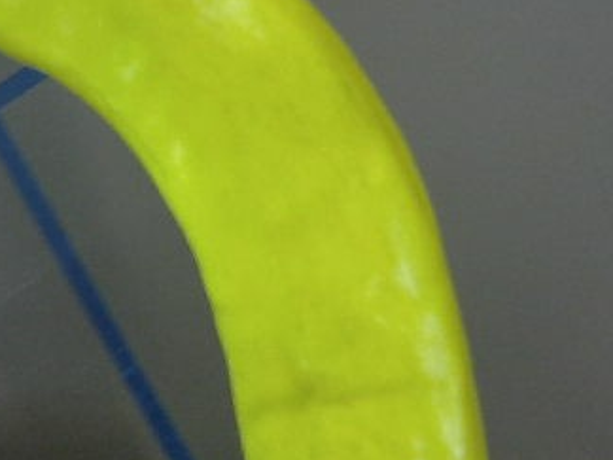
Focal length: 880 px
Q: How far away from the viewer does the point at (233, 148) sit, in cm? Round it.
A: about 12 cm
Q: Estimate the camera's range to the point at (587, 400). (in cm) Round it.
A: about 36 cm
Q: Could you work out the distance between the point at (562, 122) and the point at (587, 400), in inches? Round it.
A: about 4 in
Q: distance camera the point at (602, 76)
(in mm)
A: about 348 mm
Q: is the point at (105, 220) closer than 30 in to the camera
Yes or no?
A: yes
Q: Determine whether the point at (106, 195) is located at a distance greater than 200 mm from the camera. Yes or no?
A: yes
